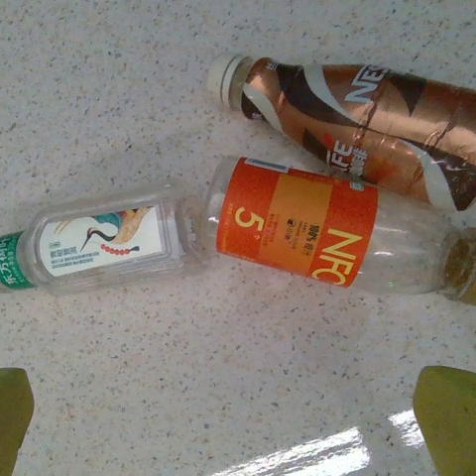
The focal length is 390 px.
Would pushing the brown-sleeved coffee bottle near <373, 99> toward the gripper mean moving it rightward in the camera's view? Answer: no
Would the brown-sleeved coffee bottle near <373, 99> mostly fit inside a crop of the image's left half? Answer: no
